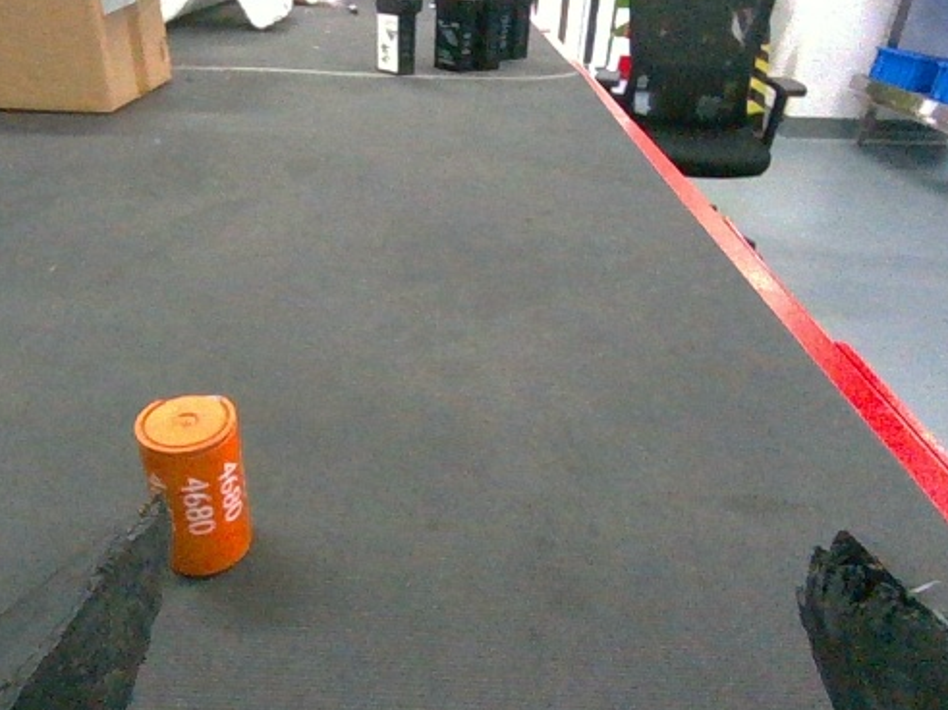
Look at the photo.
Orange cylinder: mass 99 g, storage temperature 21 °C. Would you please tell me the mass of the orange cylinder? The mass of the orange cylinder is 99 g.
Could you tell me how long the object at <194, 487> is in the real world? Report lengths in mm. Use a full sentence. At its longest, the object at <194, 487> measures roughly 88 mm.
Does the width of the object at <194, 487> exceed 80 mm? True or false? False
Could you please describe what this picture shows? The picture shows a long dark grey work surface with a red edge, with an orange cylinder standing near the dark gripper fingers, and a cardboard box, some black packages and a black chair further away.
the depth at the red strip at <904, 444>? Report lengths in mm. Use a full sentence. The photo places the red strip at <904, 444> at a depth of 485 mm.
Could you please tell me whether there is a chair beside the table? Yes, there is a black chair beside the table.
